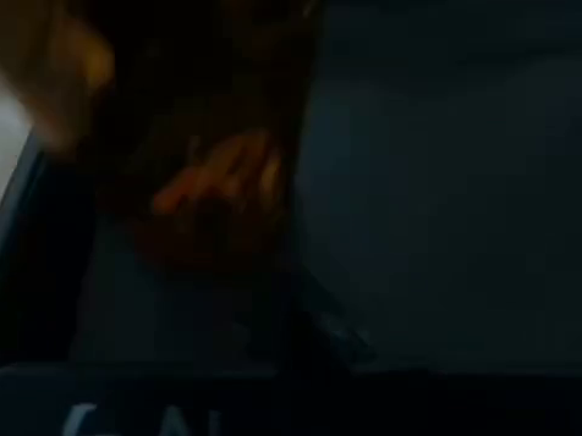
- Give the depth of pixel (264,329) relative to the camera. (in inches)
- about 2.8 inches
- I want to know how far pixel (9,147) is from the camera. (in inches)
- about 5.4 inches
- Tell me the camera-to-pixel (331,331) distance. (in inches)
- about 2.8 inches
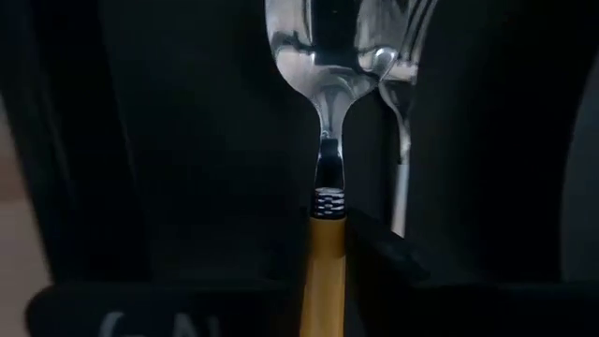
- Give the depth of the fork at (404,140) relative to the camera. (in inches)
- about 5.5 inches
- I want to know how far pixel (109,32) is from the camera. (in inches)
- about 3.5 inches
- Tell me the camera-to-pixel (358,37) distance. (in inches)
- about 3.7 inches
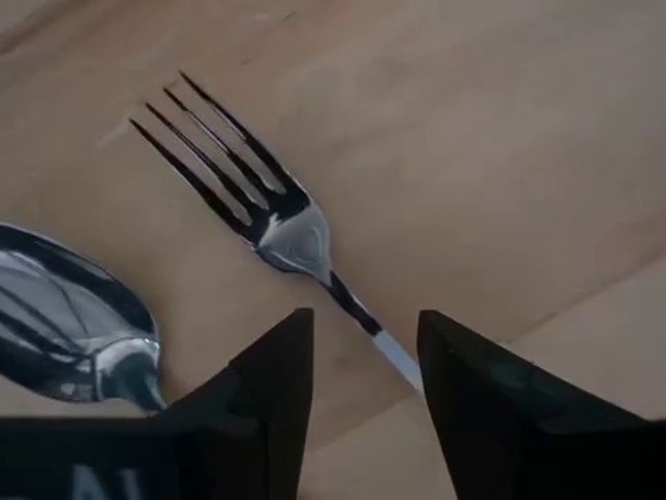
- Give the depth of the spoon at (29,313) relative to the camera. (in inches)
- about 4.5 inches
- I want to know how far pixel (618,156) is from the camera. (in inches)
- about 4.8 inches
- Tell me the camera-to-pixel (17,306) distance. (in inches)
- about 4.5 inches
